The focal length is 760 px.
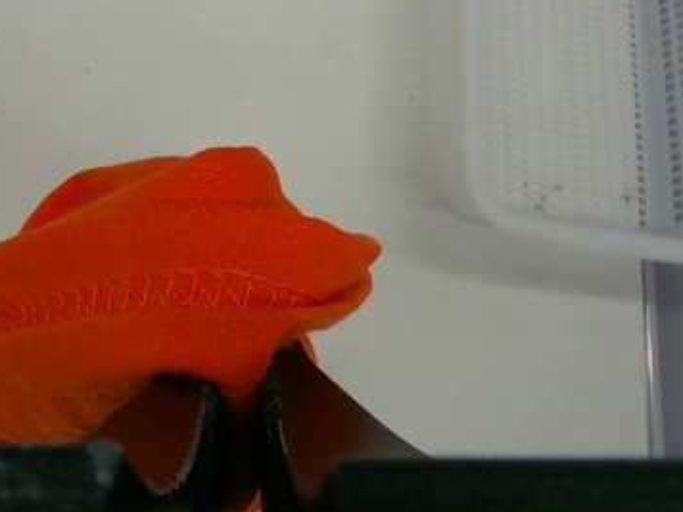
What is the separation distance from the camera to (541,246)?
2.045ft

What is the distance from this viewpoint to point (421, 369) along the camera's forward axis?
0.570m

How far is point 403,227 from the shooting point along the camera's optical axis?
1.923 ft

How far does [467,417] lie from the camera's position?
0.576 m

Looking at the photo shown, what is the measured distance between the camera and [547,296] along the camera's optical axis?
61.7 cm

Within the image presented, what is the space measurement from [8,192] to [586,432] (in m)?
0.462

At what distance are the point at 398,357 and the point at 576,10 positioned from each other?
0.350 meters

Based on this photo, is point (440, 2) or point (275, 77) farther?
point (440, 2)

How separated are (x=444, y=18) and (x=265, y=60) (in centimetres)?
16.3

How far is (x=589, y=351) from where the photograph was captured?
2.035 ft

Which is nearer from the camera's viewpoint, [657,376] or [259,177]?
[259,177]

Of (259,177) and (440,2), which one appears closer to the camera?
(259,177)

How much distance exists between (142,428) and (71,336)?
3.4 cm

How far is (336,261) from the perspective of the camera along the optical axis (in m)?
0.123

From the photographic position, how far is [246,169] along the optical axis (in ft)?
0.414

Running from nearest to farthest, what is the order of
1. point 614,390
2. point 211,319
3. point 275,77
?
1. point 211,319
2. point 275,77
3. point 614,390

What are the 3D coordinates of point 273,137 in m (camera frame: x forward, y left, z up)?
(0.563, 0.052, 0.089)

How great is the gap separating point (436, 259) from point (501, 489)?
55.9cm

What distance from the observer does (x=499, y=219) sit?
496mm

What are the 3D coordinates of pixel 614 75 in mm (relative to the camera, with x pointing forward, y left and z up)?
(675, -235, 157)

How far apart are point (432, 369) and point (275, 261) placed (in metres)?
0.470

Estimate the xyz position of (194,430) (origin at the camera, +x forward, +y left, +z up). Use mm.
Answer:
(85, 17, -20)

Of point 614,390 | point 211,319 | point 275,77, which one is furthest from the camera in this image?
point 614,390
